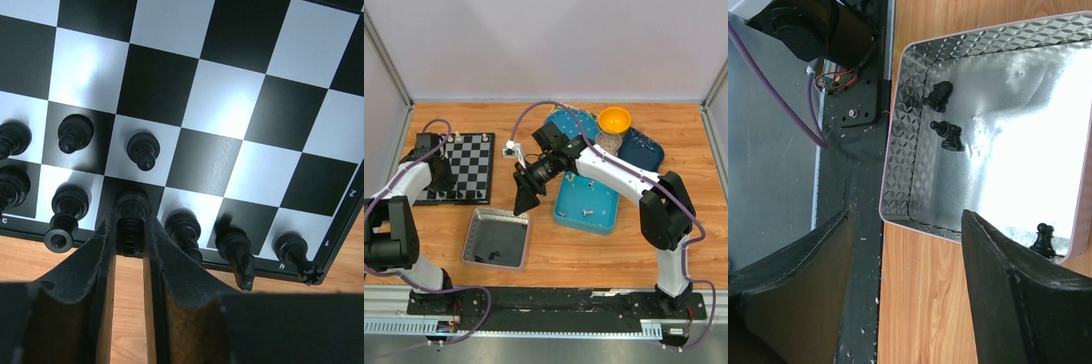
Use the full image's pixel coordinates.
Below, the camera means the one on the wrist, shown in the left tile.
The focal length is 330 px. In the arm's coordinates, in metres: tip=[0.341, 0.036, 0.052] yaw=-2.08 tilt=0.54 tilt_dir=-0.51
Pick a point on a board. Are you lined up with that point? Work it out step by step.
Board: at (232, 93)
Where the gripper would land: (130, 207)
Offset right in the picture: about 0.047 m
Offset up in the picture: about 0.054 m
Picture right, in the arm's axes = (cos(yaw), sin(yaw)) = (cos(-2.08), sin(-2.08)) = (-0.487, -0.873)
Picture up, in the arm's axes = (-sin(yaw), cos(yaw)) = (0.873, -0.487)
Move = offset right * picture right + offset up * picture up = 0.047 * (-0.487, -0.873) + 0.054 * (0.873, -0.487) = (0.024, -0.067) m
Goal = tip + move = (0.341, 0.036) + (0.024, -0.067) = (0.365, -0.031) m
Distance to move = sqrt(0.024^2 + (-0.067)^2) = 0.071 m
Lined up (within 0.02 m)? 0.071 >= 0.02, so no
